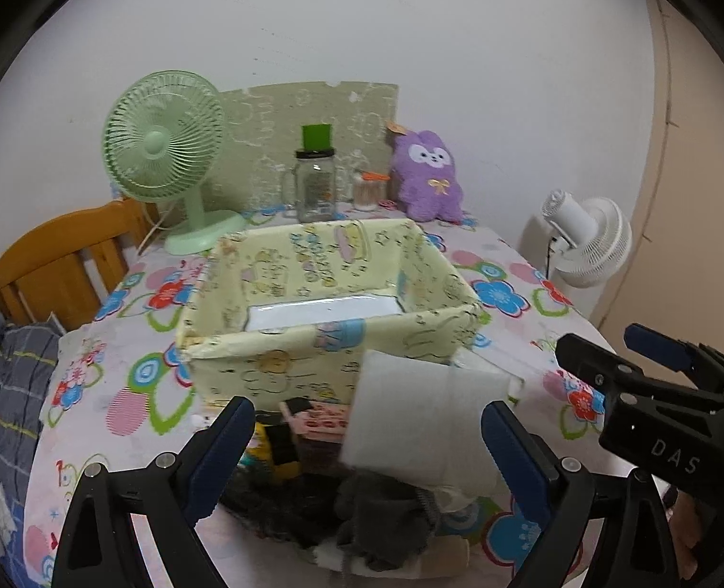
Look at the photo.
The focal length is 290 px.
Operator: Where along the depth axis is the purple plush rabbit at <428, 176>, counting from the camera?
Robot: Maybe 52.9 cm.
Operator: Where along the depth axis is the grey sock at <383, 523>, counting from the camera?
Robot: Maybe 11.0 cm.
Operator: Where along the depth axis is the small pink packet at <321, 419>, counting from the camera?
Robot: Maybe 17.0 cm.
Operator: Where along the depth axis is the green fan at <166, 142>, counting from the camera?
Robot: Maybe 30.3 cm.
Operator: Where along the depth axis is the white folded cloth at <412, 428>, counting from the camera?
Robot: Maybe 13.6 cm.
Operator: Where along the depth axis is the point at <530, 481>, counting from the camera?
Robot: Maybe 6.1 cm.
